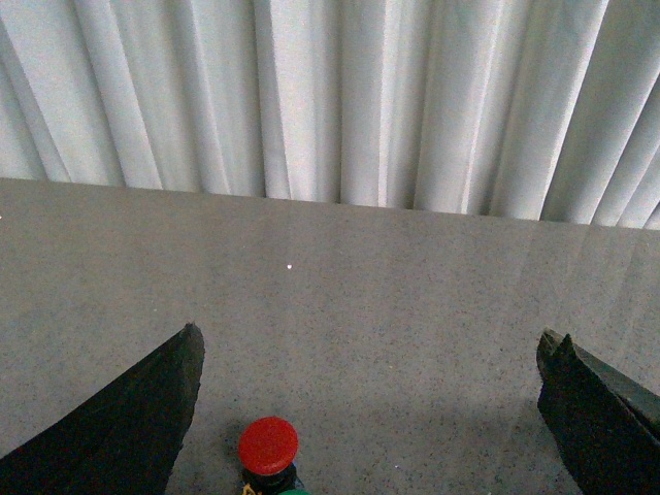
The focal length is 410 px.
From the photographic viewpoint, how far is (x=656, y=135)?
0.567m

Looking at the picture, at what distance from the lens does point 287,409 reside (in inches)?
14.11

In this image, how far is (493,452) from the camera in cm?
32.6

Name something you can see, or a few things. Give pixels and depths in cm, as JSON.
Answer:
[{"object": "red button", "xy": [268, 452], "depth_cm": 23.7}]

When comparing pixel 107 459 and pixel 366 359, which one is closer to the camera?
pixel 107 459

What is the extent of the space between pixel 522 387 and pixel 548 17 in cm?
45.9

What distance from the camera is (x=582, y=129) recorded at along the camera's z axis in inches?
23.54

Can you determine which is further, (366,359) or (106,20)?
(106,20)

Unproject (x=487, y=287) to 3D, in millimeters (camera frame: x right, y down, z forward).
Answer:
(199, 43, 520)

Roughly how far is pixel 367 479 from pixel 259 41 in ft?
1.800

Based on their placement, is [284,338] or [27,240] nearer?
[284,338]

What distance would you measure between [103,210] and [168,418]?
0.717 meters

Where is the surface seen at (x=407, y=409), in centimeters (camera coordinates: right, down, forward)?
(6.9, 13.7, 36.1)

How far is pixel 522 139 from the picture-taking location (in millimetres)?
612

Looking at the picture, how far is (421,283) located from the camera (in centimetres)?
52.6

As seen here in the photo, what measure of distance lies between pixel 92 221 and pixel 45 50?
0.262 metres

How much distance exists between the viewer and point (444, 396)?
1.226ft

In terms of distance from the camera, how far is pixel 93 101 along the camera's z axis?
667mm
